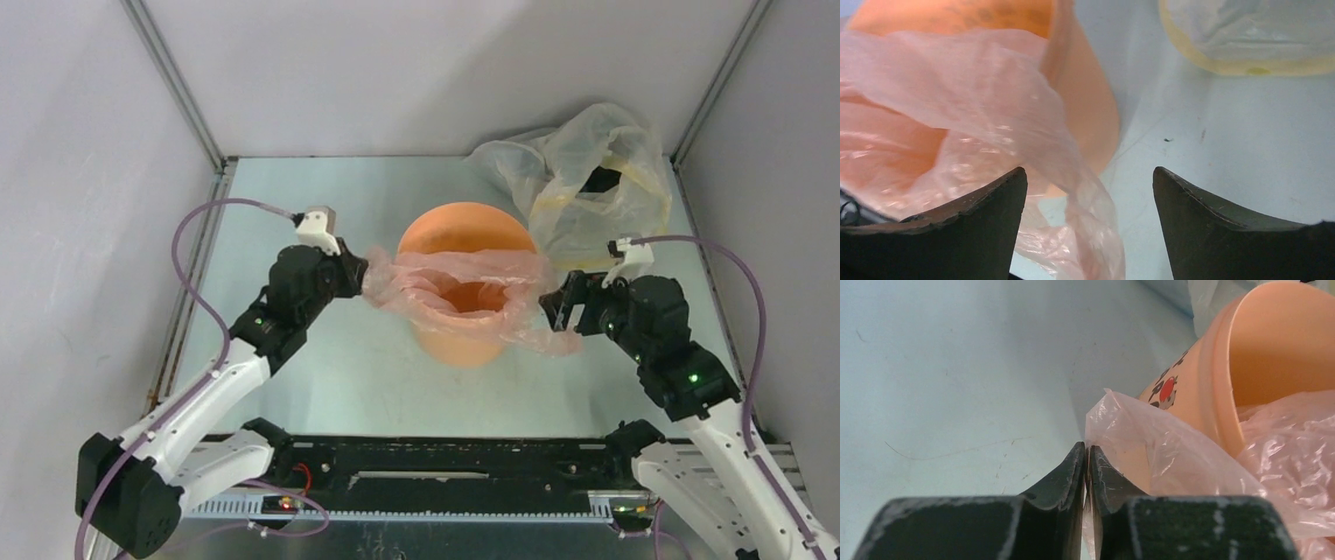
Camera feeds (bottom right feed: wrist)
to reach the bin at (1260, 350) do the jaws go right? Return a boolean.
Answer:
true
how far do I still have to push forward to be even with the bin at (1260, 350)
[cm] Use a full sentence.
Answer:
Along the gripper's pointing direction, the bin at (1260, 350) lies ahead of the fingertips by 14.6 centimeters.
